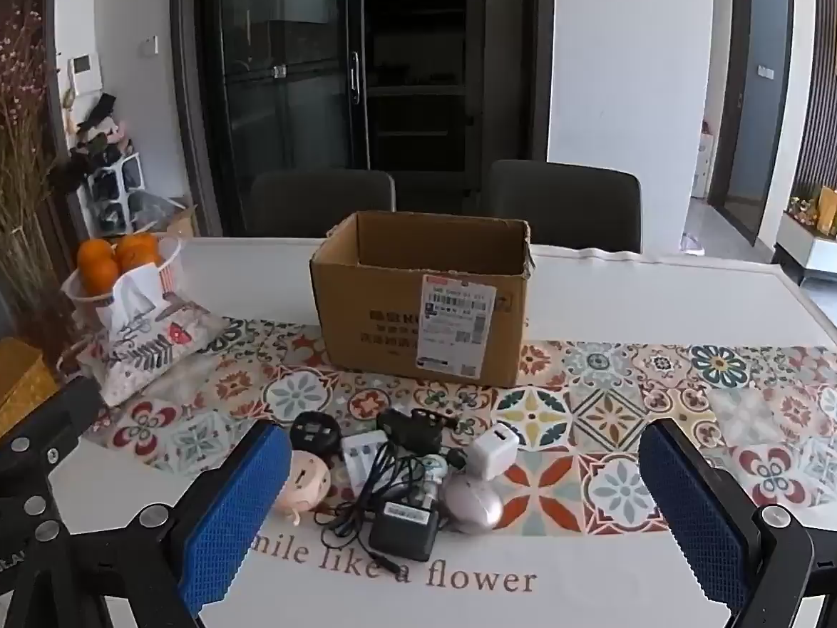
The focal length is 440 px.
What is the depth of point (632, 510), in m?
0.362
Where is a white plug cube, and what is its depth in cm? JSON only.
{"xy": [494, 450], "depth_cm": 38.0}
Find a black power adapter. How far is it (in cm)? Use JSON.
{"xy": [403, 529], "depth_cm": 32.6}
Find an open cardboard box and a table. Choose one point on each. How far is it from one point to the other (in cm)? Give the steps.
Open cardboard box: at (423, 322), depth ≈ 47.3 cm
Table: at (600, 627), depth ≈ 26.6 cm
Difference across the image ≈ 28.2 cm
Depth difference = 47.3 − 26.6 = 20.7 cm
Total distance = √(difference across the image² + depth difference²) = √(28.2² + 20.7²) = 35.0 cm
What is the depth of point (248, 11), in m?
1.390
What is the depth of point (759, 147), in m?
3.052
